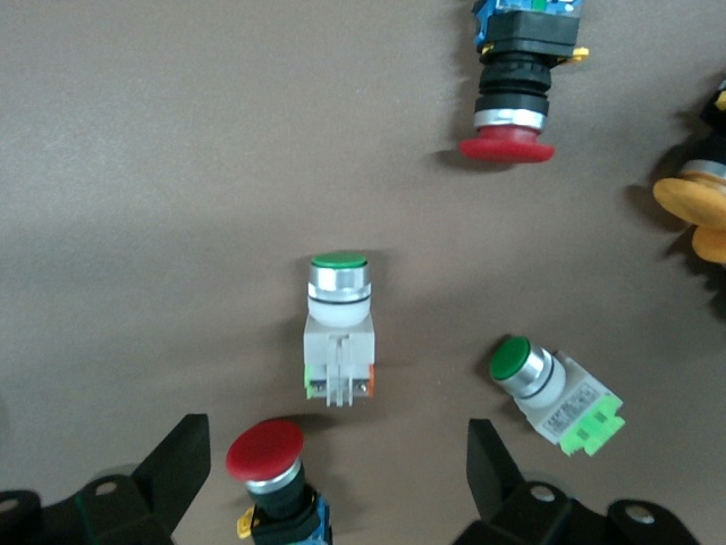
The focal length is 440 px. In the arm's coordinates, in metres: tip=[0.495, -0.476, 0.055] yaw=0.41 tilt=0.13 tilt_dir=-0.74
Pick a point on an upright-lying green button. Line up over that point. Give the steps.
Upright-lying green button: at (338, 329)
Where the gripper would land: (339, 407)
Offset right in the picture ~ 0.001 m
Offset up in the picture ~ 0.035 m
Picture right, in the arm's axes = (cos(yaw), sin(yaw)) = (cos(0.41), sin(0.41)) = (0.917, 0.399)
Picture up, in the arm's axes = (-sin(yaw), cos(yaw)) = (-0.399, 0.917)
Move = offset right * picture right + offset up * picture up = 0.001 * (0.917, 0.399) + 0.035 * (-0.399, 0.917) = (-0.013, 0.032) m
New position = tip + move = (0.495, -0.476) + (-0.013, 0.032) = (0.482, -0.444) m
Length of the move = sqrt((-0.013)**2 + 0.032**2) = 0.035 m
Lined up before moving (within 0.02 m)? 0.035 >= 0.02, so no
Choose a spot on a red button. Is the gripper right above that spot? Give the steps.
Red button: at (271, 474)
Where the gripper would land: (339, 407)
Offset right in the picture ~ -0.033 m
Offset up in the picture ~ -0.035 m
Picture right, in the arm's axes = (cos(yaw), sin(yaw)) = (cos(0.41), sin(0.41)) = (0.917, 0.399)
Picture up, in the arm's axes = (-sin(yaw), cos(yaw)) = (-0.399, 0.917)
Move = offset right * picture right + offset up * picture up = -0.033 * (0.917, 0.399) + (-0.035) * (-0.399, 0.917) = (-0.016, -0.045) m
New position = tip + move = (0.495, -0.476) + (-0.016, -0.045) = (0.479, -0.521) m
Length of the move = sqrt((-0.016)**2 + (-0.045)**2) = 0.048 m
Lined up (within 0.02 m)? 0.048 >= 0.02, so no
